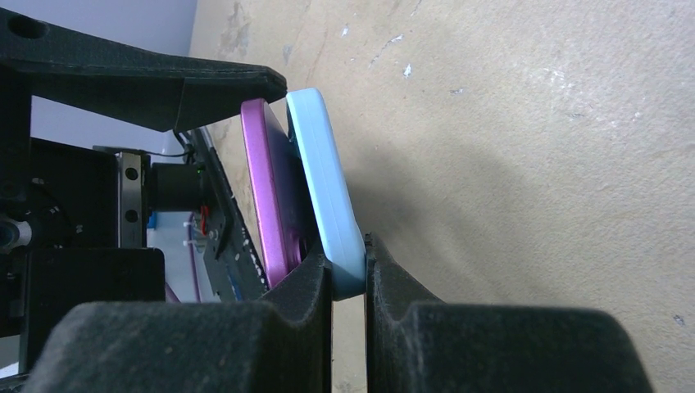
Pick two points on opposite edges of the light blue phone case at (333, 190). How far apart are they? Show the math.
Actual size ~ 1.2 cm
Endpoints: (310, 197), (347, 187)
Size in pixels = sqrt((347 - 310)**2 + (197 - 187)**2) = 38 px
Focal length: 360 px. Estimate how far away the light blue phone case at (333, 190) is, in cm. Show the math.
Distance from the camera = focal length * actual size / size in pixels = 360 * 1.2 / 38 = 11.4 cm
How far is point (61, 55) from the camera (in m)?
0.113
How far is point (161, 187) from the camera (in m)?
0.416
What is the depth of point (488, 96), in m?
0.153
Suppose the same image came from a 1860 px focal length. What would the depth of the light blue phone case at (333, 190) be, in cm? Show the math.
Distance from the camera = focal length * actual size / size in pixels = 1860 * 1.2 / 38 = 58.7 cm
